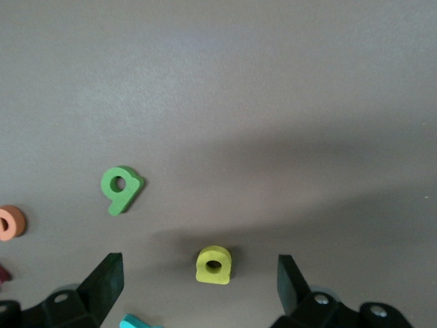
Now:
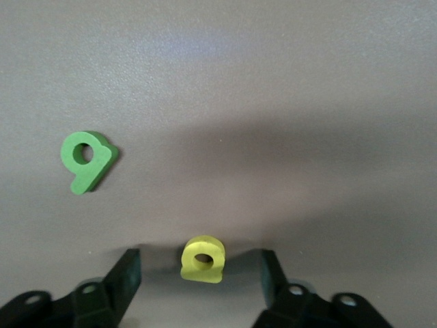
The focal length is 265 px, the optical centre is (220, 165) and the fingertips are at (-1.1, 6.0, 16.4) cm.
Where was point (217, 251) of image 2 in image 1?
[224, 258]
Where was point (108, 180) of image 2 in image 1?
[137, 203]
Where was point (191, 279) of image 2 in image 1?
[205, 282]
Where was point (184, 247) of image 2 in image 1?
[198, 255]
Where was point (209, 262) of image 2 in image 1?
[219, 267]
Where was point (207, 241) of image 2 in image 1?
[216, 250]
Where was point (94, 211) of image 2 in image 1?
[126, 228]
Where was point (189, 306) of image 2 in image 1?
[204, 304]
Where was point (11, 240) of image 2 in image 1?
[62, 252]
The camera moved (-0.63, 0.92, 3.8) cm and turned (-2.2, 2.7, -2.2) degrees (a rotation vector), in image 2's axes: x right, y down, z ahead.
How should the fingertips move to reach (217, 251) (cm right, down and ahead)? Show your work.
In image 1: (224, 258)
Lens distortion: small
Without the rotation = (224, 258) rotated by (2.2, -2.7, 2.2) degrees = (208, 247)
Disparity in x = 208 - 217 = -9 px, too small to triangulate
Estimated depth: about 14.6 cm
Right of the camera = (x - centre x) * depth / focal length = (217 - 220) * 14.6 / 265 = -0.2 cm
Down from the camera = (y - centre y) * depth / focal length = (251 - 165) * 14.6 / 265 = 4.7 cm
Offset = (right, down, depth) - fingertips = (-0.2, 4.7, 14.6) - (-1.1, 6.0, 16.4) = (0.9, -1.3, -1.8) cm
Would the fingertips close on that exact spot? maybe
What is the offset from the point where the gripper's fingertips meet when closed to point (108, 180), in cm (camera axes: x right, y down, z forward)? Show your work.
In image 1: (137, 203)
Lens distortion: small
Without the rotation = (137, 203) rotated by (2.2, -2.7, 2.2) degrees = (122, 190)
Disparity in x = 122 - 108 = 14 px
Pixels from centre = 122 - 220 = -98 px
Depth = (focal length * move right - pixels from centre * move ahead) / disparity = (265 * (-0.63) - (-98) * 3.8) / 14 = (-166.95 - (-372.4)) / 14 = 205.45 / 14 = 14.7 cm
Right of the camera = (x - centre x) * depth / focal length = (108 - 220) * 14.7 / 265 = -6.2 cm
Down from the camera = (y - centre y) * depth / focal length = (180 - 165) * 14.7 / 265 = 0.8 cm
Offset = (right, down, depth) - fingertips = (-6.2, 0.8, 14.7) - (-1.1, 6.0, 16.4) = (-5.1, -5.2, -1.7) cm
Would the fingertips close on that exact spot? no
